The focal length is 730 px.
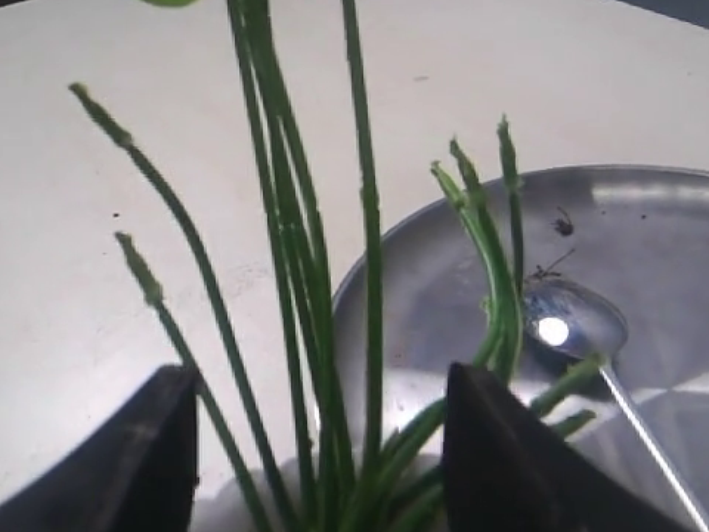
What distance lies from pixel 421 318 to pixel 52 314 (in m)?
0.170

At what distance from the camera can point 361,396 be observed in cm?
27.9

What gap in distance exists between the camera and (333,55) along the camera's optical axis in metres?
0.552

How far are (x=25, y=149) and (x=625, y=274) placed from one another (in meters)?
0.371

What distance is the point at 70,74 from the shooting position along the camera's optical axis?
1.835ft

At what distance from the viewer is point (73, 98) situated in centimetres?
52.3

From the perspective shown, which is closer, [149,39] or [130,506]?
[130,506]

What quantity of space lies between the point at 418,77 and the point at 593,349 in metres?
0.278

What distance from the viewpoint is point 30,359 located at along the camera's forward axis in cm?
31.4

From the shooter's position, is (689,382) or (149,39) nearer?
(689,382)

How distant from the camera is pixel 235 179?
0.416 m

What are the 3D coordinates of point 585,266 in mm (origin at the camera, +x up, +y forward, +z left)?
(0, 330, -102)

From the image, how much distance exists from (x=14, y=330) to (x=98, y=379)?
0.059m

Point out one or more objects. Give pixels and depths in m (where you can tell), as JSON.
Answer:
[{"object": "spoon", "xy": [575, 321], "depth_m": 0.304}, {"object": "stems", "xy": [374, 343]}]

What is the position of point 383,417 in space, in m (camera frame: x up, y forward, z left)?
(-0.056, 0.275, -0.011)

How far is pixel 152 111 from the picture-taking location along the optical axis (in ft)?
1.637

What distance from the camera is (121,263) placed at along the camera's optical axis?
1.186 ft

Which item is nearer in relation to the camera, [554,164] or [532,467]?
[532,467]
